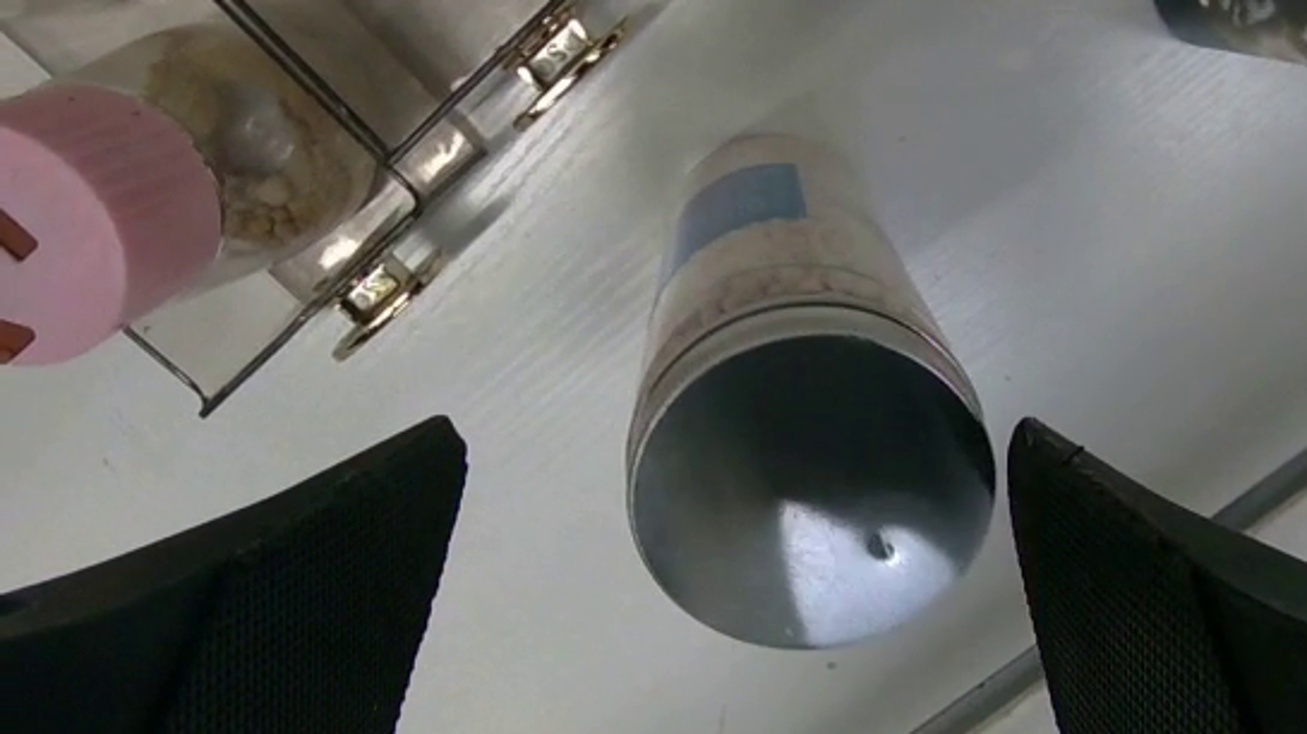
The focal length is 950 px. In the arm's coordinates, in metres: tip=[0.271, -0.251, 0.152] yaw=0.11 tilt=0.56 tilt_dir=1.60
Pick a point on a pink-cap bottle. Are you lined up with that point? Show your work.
Pink-cap bottle: pixel (109, 195)
Going straight down, the gripper lands at: (729, 430)
Gap right in the picture ≈ -0.108 m
Gap up in the picture ≈ 0.033 m
Picture right, in the arm's axes = (cos(yaw), sin(yaw)) = (cos(0.11), sin(0.11)) = (0.994, 0.110)
Picture up, in the arm's axes = (-sin(yaw), cos(yaw)) = (-0.110, 0.994)
Move = gap right × picture right + gap up × picture up = -0.108 × (0.994, 0.110) + 0.033 × (-0.110, 0.994) = (-0.111, 0.021) m
New position = tip + move = (0.271, -0.251) + (-0.111, 0.021) = (0.160, -0.230) m
Length of the move = √((-0.111)² + 0.021²) = 0.113 m
Lined up (within 0.02 m)? 0.113 ≥ 0.02, so no
